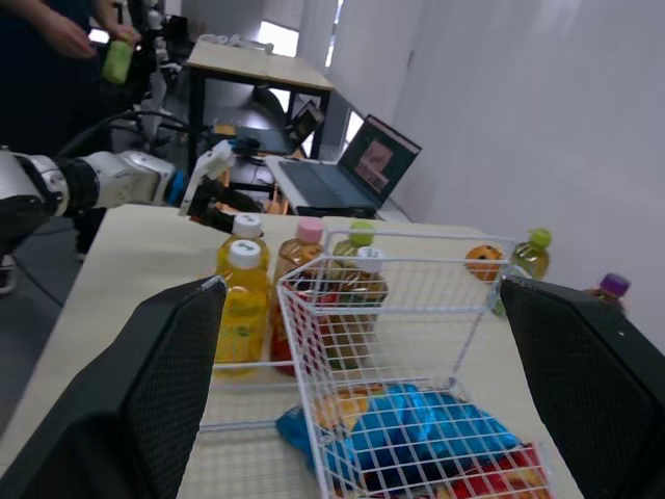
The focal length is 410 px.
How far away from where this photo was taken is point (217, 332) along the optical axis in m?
0.10

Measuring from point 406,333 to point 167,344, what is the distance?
525mm

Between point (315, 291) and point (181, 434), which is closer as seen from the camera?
point (181, 434)

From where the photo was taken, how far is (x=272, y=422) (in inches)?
16.07

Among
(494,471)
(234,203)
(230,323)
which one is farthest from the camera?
(234,203)

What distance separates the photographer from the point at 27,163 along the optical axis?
1.272ft

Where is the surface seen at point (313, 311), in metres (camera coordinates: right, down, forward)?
(-0.017, 0.052, 0.345)

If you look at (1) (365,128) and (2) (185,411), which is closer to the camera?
(2) (185,411)

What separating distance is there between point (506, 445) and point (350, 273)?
8.49 inches

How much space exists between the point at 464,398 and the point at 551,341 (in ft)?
1.30

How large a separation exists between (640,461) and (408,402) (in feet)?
0.96

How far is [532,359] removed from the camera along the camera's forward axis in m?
0.09

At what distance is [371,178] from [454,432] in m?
0.96

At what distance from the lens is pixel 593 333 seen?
0.224 feet

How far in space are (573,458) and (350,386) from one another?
31.1 cm

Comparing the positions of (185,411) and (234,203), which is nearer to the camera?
(185,411)

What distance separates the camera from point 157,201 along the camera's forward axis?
1.733 ft

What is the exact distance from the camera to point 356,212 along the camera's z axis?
1.14 meters

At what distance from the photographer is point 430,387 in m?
0.45

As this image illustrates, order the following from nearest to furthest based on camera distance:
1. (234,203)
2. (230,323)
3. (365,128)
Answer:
(230,323)
(234,203)
(365,128)

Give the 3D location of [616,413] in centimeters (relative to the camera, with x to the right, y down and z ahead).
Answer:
(4.5, 2.6, 6.3)

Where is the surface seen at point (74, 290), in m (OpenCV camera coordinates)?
(-0.321, 0.050, 0.498)

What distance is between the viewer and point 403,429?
1.063ft
